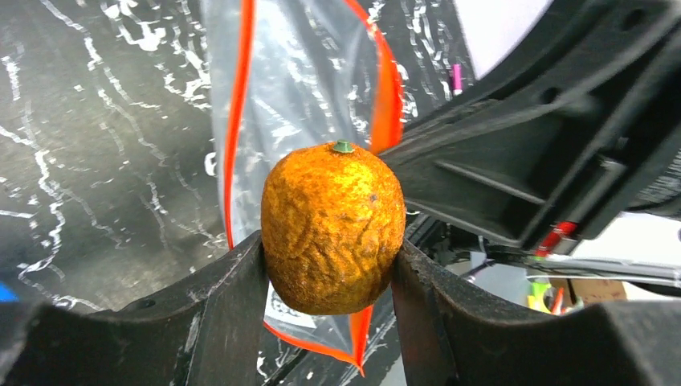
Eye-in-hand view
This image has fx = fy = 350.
<question>I want to know how far the red-orange zipper at pixel (238,121) is from the camera.</question>
<answer>32.5 cm or so.</answer>
<question>need distance the orange round fruit at pixel (333,229) to the red-orange zipper at pixel (238,121)</question>
<answer>They're about 25.0 cm apart.</answer>
<question>How far into the scene is the zip-top bag at pixel (305,88), counting from the camera?</question>
<answer>Maybe 37.9 cm.</answer>
<question>Does the orange round fruit at pixel (333,229) lie beyond 5.3 cm of the camera?</question>
<answer>Yes</answer>
<question>Checking: how far is the zip-top bag at pixel (305,88) from the surface at (275,351)?</question>
<answer>Estimated: 27.4 cm.</answer>
<question>Work out how far the surface at (257,338) is from the camera's viewpoint.</question>
<answer>It's 12.2 cm away.</answer>
<question>I'd like the distance from the camera to the surface at (275,351).</question>
<answer>That's 34.4 cm.</answer>
